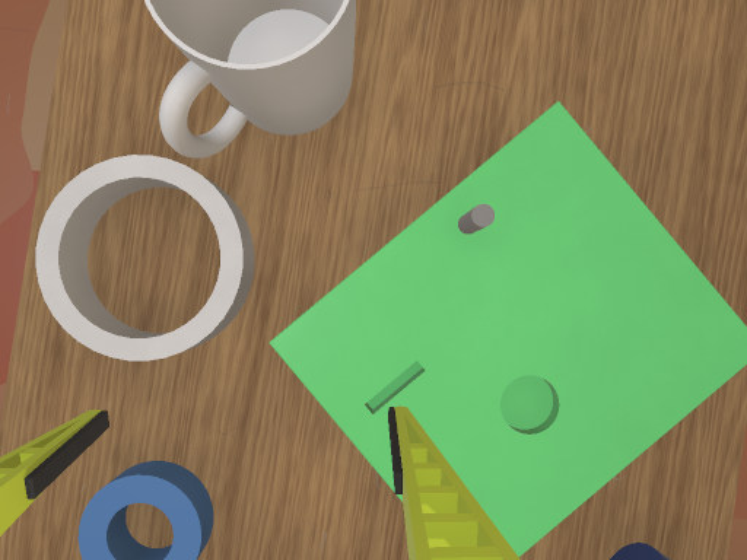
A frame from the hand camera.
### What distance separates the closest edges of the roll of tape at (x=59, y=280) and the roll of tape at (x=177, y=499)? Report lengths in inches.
2.2 inches.

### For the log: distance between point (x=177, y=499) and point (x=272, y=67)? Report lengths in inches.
7.9 inches.

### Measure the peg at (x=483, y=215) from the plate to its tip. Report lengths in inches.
1.2 inches.

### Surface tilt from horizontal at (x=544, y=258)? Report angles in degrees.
0 degrees.

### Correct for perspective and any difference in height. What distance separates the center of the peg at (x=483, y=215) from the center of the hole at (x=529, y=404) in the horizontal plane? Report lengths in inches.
3.4 inches.

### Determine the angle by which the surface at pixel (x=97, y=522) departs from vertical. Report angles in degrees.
90 degrees.

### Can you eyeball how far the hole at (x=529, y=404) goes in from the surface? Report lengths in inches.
0.3 inches.

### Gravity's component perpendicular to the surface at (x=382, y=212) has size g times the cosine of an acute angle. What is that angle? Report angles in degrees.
0 degrees.

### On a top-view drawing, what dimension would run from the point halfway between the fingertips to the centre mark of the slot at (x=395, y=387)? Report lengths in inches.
1.7 inches.

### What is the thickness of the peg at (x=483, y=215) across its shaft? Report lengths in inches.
0.4 inches.

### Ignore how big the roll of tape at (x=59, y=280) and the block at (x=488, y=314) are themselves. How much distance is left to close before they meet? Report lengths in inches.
1.0 inches.

